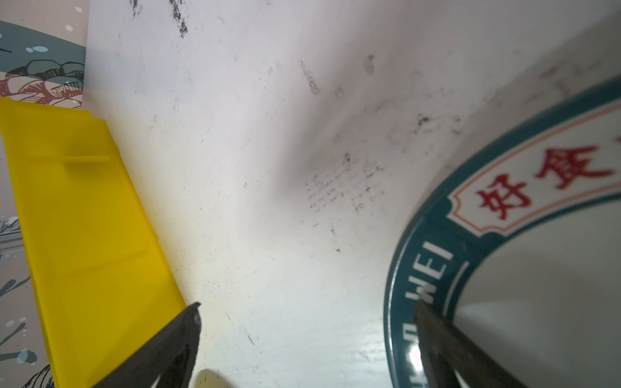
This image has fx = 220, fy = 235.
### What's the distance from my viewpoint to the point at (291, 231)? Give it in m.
0.140 m

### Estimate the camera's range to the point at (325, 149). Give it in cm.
11.8 cm

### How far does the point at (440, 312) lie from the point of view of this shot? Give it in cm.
9.2 cm

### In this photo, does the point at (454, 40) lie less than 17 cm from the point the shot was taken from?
Yes

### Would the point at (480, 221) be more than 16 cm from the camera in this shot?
No

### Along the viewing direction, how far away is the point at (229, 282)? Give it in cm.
19.0 cm

